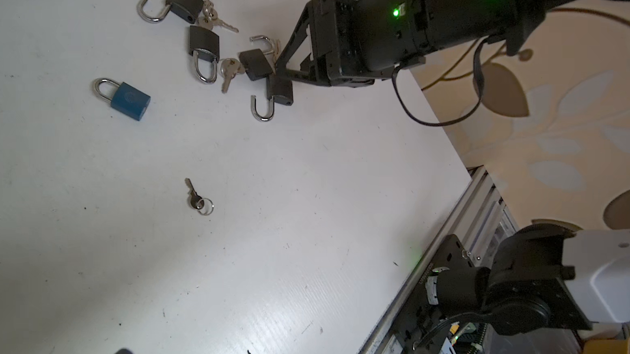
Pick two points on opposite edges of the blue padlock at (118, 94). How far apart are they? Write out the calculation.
True size ≈ 4.9 cm
Endpoints: (93, 81), (145, 109)
Apparent size = √((145 − 93)² + (109 − 81)²) = 59 px
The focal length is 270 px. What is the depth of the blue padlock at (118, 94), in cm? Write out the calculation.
Distance = focal length × true size / apparent size = 270 × 4.9 / 59 = 22.4 cm
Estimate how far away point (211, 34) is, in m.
0.293
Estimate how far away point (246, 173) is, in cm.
28.6
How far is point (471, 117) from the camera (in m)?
0.522
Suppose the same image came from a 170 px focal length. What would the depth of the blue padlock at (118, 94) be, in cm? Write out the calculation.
Distance = focal length × true size / apparent size = 170 × 4.9 / 59 = 14.1 cm
